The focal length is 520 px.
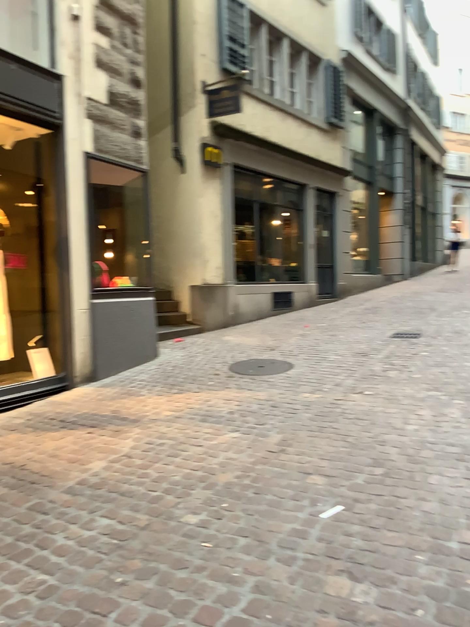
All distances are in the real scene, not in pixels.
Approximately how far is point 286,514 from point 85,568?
3.09ft

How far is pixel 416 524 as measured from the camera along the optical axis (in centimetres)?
233

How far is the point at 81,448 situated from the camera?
140 inches

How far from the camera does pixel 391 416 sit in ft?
12.3

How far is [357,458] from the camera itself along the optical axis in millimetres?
3092

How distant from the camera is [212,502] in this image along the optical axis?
2.69 meters

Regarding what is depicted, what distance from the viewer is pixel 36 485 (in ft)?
9.96

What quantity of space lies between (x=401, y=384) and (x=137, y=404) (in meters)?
2.31

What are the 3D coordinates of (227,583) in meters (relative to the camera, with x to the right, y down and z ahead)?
(-0.02, 1.08, 2.04)

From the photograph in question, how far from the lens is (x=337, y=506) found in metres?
2.54

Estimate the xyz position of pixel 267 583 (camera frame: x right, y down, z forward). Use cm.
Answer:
(13, 107, 202)

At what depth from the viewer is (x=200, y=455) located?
10.9 ft

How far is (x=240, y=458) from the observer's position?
10.6 ft

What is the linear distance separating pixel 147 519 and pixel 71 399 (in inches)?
96.8

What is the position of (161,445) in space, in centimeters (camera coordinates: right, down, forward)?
(-49, 94, 352)

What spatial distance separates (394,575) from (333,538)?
13.2 inches
